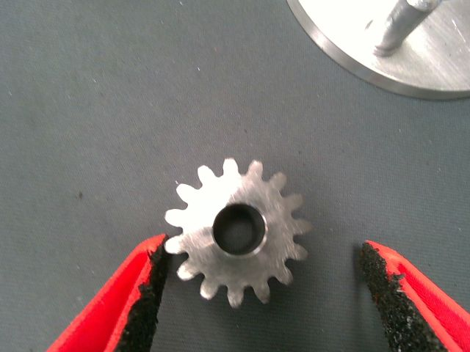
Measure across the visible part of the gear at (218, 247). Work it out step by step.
Actual size: about 3.5 cm
Opposite edges: (183, 279), (280, 193)
Apparent size = sqrt((280 - 183)^2 + (279 - 193)^2) = 130 px
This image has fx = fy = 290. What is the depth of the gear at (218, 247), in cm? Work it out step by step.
Depth = focal length * actual size / apparent size = 290 * 3.5 / 130 = 7.8 cm
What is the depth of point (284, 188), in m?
0.11
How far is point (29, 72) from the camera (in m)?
0.11
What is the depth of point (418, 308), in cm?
6.7
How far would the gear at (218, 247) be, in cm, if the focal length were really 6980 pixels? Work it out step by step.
Depth = focal length * actual size / apparent size = 6980 * 3.5 / 130 = 187.9 cm
